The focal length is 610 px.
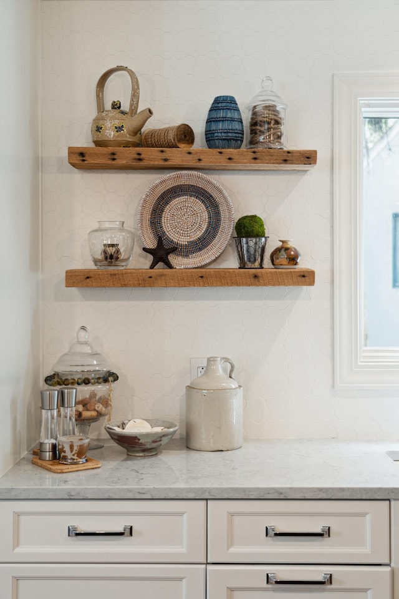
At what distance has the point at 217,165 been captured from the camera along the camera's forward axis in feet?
6.97

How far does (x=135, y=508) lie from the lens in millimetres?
1700

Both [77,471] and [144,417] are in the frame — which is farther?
[144,417]

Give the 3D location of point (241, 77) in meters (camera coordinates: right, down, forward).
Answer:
(0.16, -0.83, 2.27)

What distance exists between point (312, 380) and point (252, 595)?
2.73 ft

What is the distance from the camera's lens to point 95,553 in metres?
1.70

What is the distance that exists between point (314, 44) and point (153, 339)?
125 cm

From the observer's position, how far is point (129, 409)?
7.45 feet

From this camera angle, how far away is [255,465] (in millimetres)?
1900

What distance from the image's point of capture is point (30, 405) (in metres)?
2.12

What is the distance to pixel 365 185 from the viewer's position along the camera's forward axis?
236 centimetres

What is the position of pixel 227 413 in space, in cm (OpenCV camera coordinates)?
(10, 38, 204)

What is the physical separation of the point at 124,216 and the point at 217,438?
87 centimetres

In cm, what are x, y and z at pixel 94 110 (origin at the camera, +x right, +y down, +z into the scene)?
(-39, -70, 226)

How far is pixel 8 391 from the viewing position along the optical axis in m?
1.87

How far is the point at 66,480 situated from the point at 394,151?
1.70 m

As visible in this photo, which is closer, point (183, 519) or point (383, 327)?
point (183, 519)

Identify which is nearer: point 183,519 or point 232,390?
point 183,519

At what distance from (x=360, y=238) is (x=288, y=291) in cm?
33

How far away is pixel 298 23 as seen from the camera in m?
2.27

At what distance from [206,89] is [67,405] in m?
1.25
